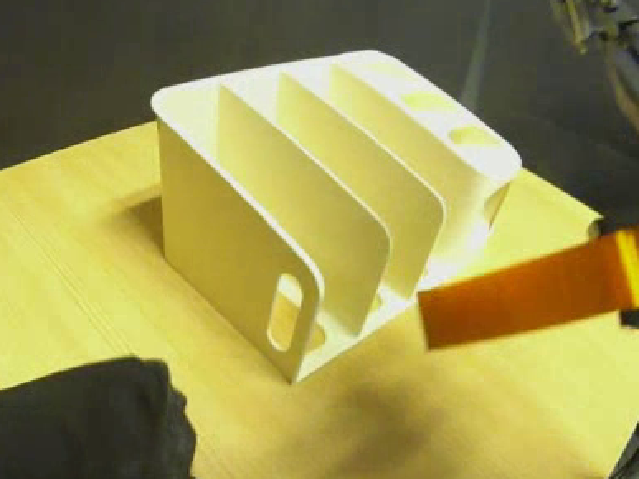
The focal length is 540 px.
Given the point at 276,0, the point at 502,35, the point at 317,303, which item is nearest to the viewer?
the point at 317,303

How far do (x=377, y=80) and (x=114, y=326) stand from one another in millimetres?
442

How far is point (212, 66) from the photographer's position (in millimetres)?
745

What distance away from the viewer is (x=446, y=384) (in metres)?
0.489

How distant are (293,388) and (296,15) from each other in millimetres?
652

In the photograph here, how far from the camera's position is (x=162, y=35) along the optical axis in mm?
659

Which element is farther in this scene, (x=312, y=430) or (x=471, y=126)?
(x=471, y=126)

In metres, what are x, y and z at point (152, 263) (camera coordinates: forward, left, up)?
(0.531, 0.174, -0.028)

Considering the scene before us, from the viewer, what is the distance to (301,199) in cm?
48.0

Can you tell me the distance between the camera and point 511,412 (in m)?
0.480

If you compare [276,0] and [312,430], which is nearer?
[312,430]

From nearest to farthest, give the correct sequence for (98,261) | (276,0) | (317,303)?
1. (317,303)
2. (98,261)
3. (276,0)

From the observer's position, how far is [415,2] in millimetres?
999

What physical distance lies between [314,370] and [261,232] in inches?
6.34

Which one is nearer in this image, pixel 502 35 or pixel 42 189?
pixel 42 189

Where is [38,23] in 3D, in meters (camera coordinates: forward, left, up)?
(0.511, 0.296, 0.301)

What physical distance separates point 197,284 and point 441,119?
1.175 feet

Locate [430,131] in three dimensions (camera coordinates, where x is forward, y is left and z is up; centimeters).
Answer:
(57.3, -13.0, 13.3)

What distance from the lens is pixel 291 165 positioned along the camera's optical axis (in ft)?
1.546

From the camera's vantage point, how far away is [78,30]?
1.832 ft

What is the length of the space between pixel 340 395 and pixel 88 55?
54.0 centimetres

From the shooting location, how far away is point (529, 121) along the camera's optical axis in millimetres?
1120

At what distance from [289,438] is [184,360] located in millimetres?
122
